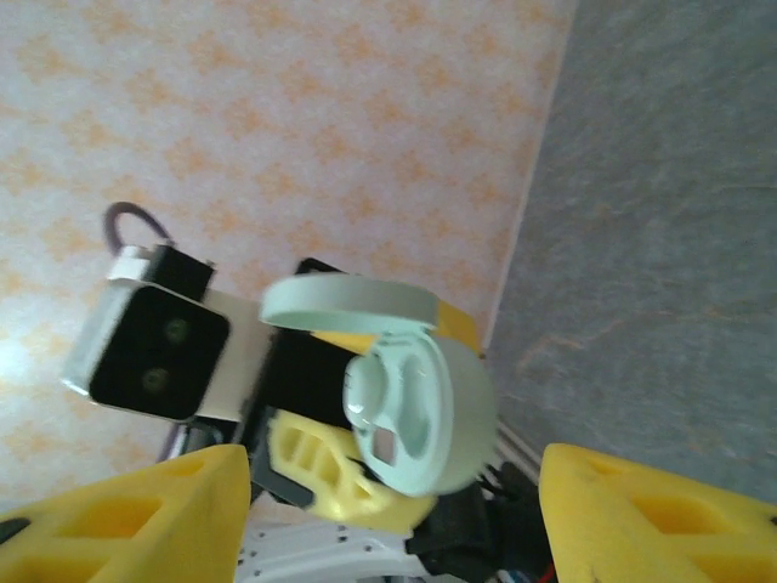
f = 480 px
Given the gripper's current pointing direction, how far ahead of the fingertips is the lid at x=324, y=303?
~2.4cm.
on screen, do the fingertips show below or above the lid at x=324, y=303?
Below.
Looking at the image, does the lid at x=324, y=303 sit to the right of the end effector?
No.
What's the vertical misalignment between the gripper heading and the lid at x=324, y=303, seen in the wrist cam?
Up: 2.4cm.
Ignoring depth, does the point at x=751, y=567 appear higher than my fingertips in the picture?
No.
